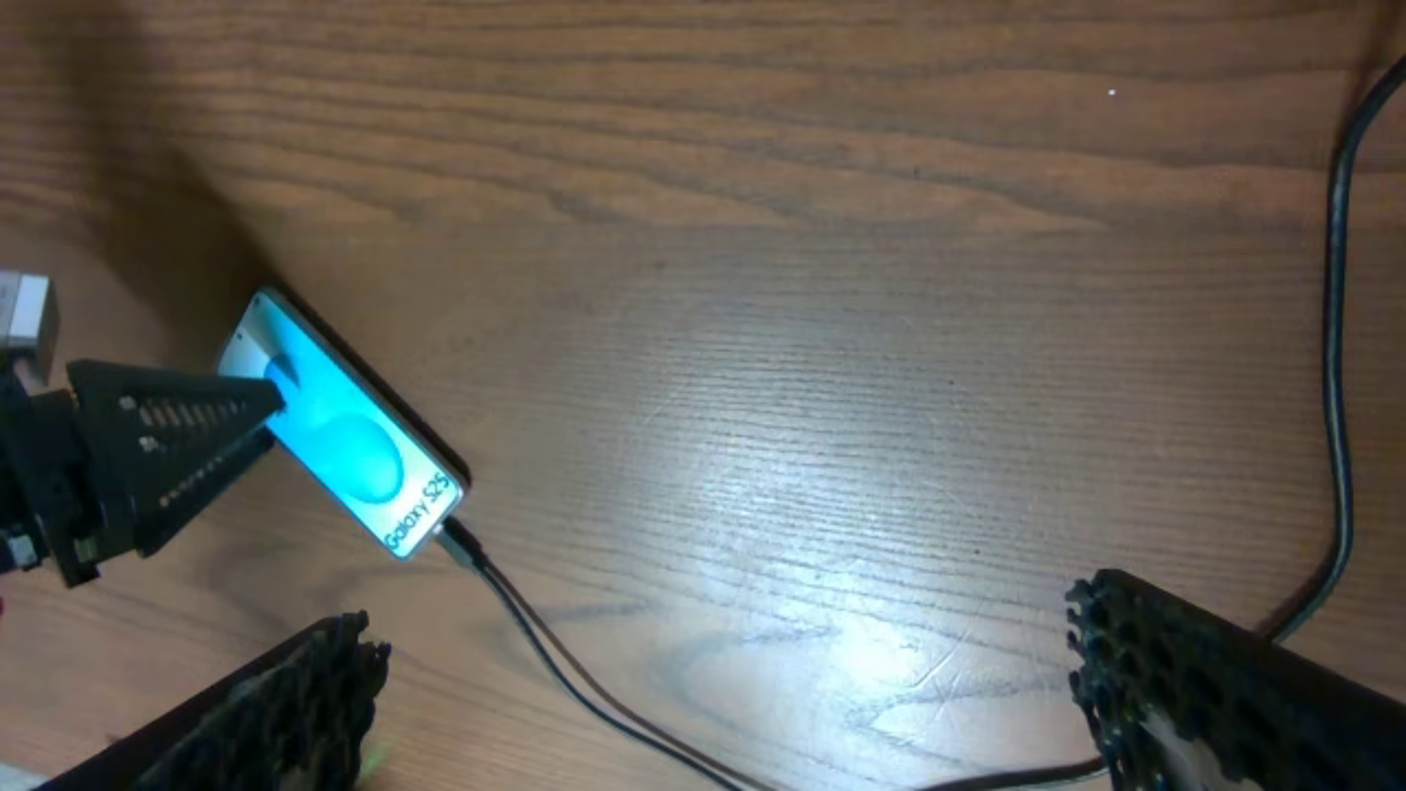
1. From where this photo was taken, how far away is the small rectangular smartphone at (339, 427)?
0.358 metres
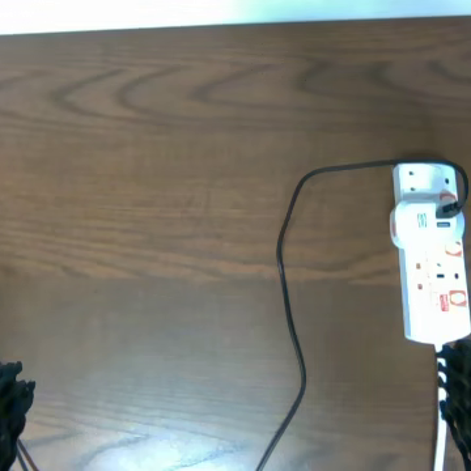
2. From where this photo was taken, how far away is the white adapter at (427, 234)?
0.438 metres
